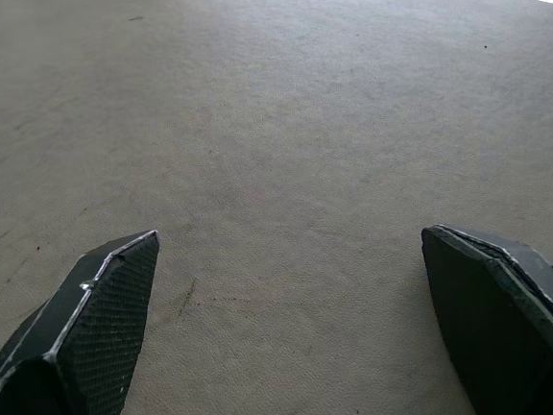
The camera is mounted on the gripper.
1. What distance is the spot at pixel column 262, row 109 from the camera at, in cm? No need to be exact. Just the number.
15
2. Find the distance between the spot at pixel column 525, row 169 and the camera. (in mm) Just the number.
125
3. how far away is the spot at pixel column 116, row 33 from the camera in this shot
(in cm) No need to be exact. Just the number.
21
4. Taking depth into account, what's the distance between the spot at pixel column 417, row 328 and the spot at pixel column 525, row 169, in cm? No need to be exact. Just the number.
7
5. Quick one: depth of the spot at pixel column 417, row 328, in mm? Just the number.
92
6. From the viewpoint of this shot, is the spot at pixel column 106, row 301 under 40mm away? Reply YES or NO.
NO
